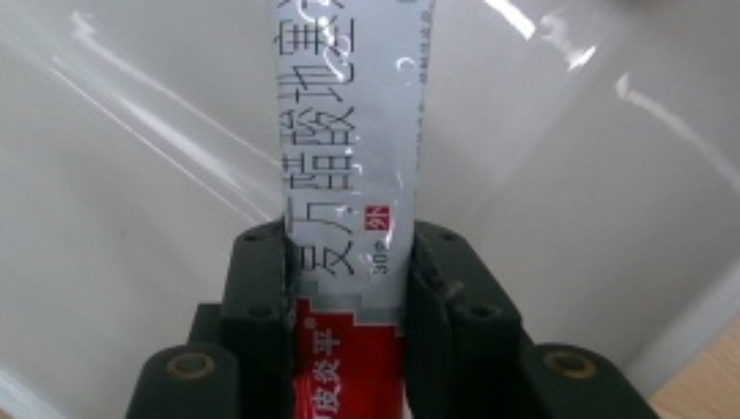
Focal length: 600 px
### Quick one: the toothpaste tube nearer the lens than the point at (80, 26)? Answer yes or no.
Yes.

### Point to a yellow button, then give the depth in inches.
There isn't a yellow button in this view.

